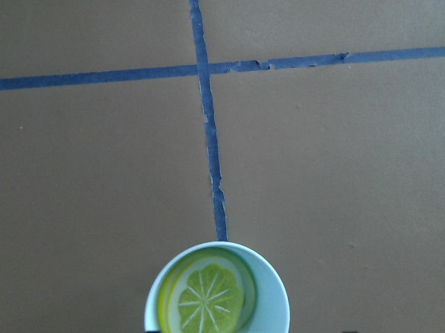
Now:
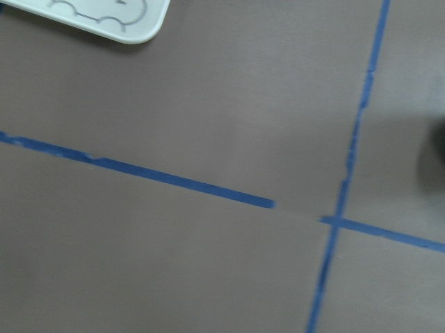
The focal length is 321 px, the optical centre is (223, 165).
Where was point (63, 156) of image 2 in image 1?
[320, 63]
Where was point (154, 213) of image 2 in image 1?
[427, 90]
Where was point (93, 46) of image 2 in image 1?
out of view
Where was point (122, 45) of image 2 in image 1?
out of view
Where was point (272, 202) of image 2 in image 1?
out of view
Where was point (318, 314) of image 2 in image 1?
out of view
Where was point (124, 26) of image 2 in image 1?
out of view
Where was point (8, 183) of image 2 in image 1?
[282, 106]
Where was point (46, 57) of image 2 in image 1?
out of view
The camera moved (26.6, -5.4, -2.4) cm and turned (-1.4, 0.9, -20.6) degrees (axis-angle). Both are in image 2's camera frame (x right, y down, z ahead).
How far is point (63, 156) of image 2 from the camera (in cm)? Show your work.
Match in image 1: (320, 63)
Lens distortion: small
With the camera's turn undone = (320, 63) rotated by (1.4, -0.9, 20.6) degrees = (346, 95)
Disparity in x = 346 - 63 = 283 px
Pixels from centre = 346 - 223 = 123 px
Depth = (focal length × move right - pixels from centre × move ahead) / disparity = (321 × 26.6 - 123 × (-2.4)) / 283 = (8538.6 - (-295.2)) / 283 = 8833.8 / 283 = 31.2 cm
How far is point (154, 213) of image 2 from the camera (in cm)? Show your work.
Match in image 1: (427, 90)
Lens distortion: small
With the camera's turn undone = (427, 90) rotated by (1.4, -0.9, 20.6) degrees = (435, 158)
Disparity in x = 435 - 154 = 281 px
Pixels from centre = 435 - 223 = 212 px
Depth = (focal length × move right - pixels from centre × move ahead) / disparity = (321 × 26.6 - 212 × (-2.4)) / 281 = (8538.6 - (-508.8)) / 281 = 9047.4 / 281 = 32.2 cm
